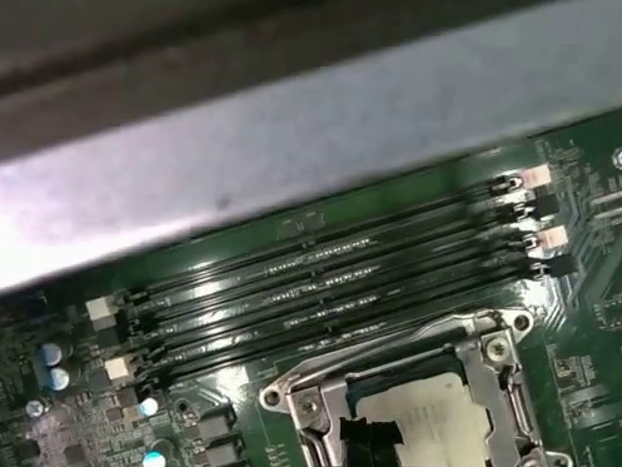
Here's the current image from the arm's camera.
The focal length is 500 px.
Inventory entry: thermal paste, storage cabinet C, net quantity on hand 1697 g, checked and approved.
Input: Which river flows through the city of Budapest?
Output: The Danube flows through Budapest.
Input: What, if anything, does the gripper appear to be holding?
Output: Nothing visible
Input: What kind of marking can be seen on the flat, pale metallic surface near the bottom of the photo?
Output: It bears faint rows of small printed or engraved markings.
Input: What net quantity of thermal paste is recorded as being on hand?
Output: The recorded net quantity on hand is 1697 g.
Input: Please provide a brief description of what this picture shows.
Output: The picture shows a green computer motherboard with a row of long, dark memory slots and a processor in a metal-framed socket, partly hidden by a large grey bar across the top.
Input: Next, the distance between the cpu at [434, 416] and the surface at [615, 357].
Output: 2.9 in
